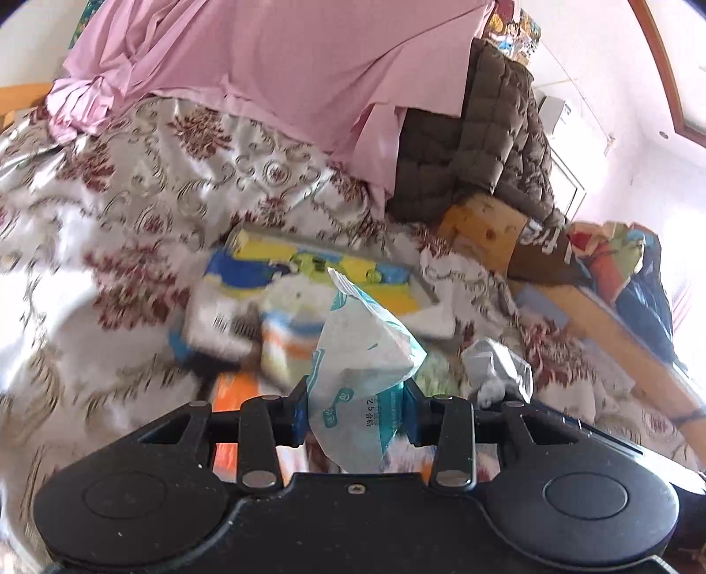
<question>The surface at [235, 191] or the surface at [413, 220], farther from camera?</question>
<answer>the surface at [413, 220]</answer>
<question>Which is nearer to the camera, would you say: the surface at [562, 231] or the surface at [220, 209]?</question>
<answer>the surface at [220, 209]</answer>
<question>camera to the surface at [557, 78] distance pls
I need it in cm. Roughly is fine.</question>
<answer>around 128 cm</answer>
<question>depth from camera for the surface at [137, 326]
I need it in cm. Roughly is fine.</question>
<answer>around 28 cm</answer>
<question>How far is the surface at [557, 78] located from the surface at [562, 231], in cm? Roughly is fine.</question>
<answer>around 148 cm</answer>
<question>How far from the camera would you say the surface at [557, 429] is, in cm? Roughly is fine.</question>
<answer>around 8 cm</answer>
